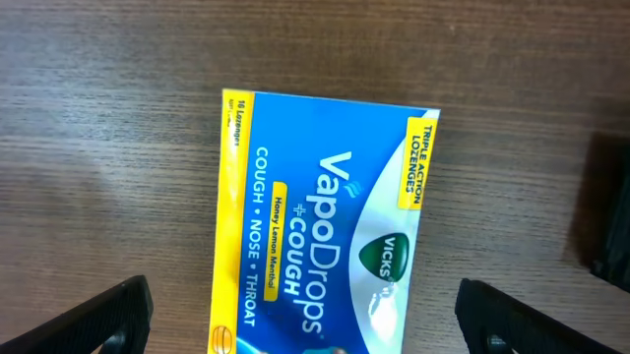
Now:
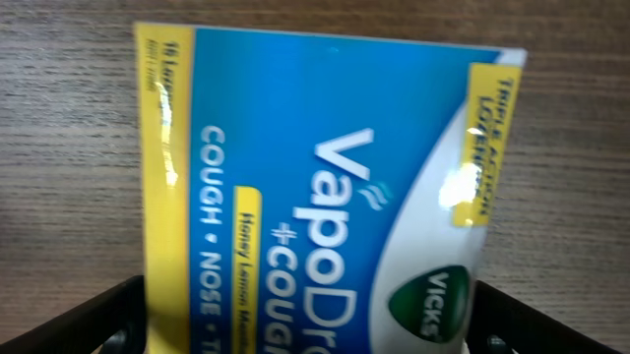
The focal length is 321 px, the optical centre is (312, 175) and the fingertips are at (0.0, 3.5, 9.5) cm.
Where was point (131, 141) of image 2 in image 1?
[200, 153]
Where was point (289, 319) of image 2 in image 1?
[300, 262]
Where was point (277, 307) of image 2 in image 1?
[293, 254]
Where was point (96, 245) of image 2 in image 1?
[171, 222]
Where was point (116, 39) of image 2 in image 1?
[197, 90]
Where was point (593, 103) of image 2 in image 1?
[503, 138]
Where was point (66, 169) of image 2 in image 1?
[157, 170]
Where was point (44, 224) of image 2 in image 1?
[138, 207]
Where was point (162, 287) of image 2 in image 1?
[226, 241]
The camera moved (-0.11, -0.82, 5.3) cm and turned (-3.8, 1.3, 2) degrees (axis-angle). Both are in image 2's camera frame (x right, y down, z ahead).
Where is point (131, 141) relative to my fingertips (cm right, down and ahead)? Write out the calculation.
Same point in image 1: (200, 153)
Lens distortion: small
Without the rotation = (200, 153) rotated by (3.8, -1.3, -2) degrees = (190, 135)
Disparity in x = 190 - 131 = 59 px
Pixels from centre = 190 - 312 = -122 px
Depth = (focal length × move right - pixels from centre × move ahead) / disparity = (321 × (-0.11) - (-122) × 5.3) / 59 = (-35.31 - (-646.6)) / 59 = 611.29 / 59 = 10.4 cm
Right of the camera = (x - centre x) × depth / focal length = (131 - 312) × 10.4 / 321 = -5.9 cm
Down from the camera = (y - centre y) × depth / focal length = (141 - 175) × 10.4 / 321 = -1.1 cm
From the fingertips = (right, down, depth) - fingertips = (-5.9, -1.1, 10.4) - (0.0, 3.5, 9.5) = (-5.9, -4.6, 0.9) cm
Between the fingers? no
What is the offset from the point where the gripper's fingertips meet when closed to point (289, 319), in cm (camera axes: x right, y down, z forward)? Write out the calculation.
Same point in image 1: (300, 262)
Lens distortion: small
Without the rotation = (300, 262) rotated by (3.8, -1.3, -2) degrees = (296, 240)
Disparity in y = 240 - 319 = -79 px
Pixels from centre = 240 - 175 = 65 px
Depth = (focal length × move down - pixels from centre × move ahead) / disparity = (321 × (-0.82) - 65 × 5.3) / (-79) = (-263.22 - 344.5) / (-79) = -607.72 / (-79) = 7.7 cm
Right of the camera = (x - centre x) × depth / focal length = (289 - 312) × 7.7 / 321 = -0.6 cm
Down from the camera = (y - centre y) × depth / focal length = (319 - 175) × 7.7 / 321 = 3.5 cm
From the fingertips = (right, down, depth) - fingertips = (-0.6, 3.5, 7.7) - (0.0, 3.5, 9.5) = (-0.6, 0.0, -1.8) cm
Between the fingers? yes
